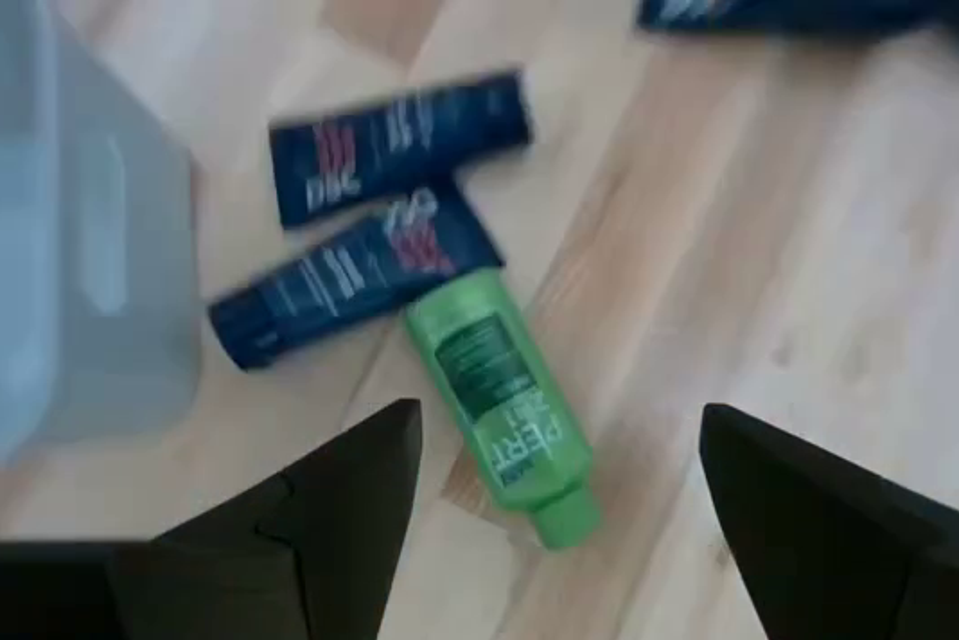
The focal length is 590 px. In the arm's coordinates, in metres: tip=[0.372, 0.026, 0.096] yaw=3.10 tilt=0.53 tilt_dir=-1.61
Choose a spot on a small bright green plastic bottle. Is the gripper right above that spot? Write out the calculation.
Small bright green plastic bottle: pixel (503, 408)
Where the gripper would land: (540, 425)
Gap right in the image: about -0.012 m
Gap up in the image: about 0.005 m
Image right, in the arm's axes = (cos(yaw), sin(yaw)) = (cos(3.10), sin(3.10)) = (-0.999, 0.042)
Image up, in the arm's axes = (-sin(yaw), cos(yaw)) = (-0.042, -0.999)
Move = gap right * image right + gap up * image up = -0.012 * (-0.999, 0.042) + 0.005 * (-0.042, -0.999) = (0.012, -0.005) m
New position = tip + move = (0.372, 0.026) + (0.012, -0.005) = (0.384, 0.021) m
Length of the move = sqrt(0.012^2 + (-0.005)^2) = 0.013 m
Lined up (within 0.02 m)? 0.013 < 0.02, so yes
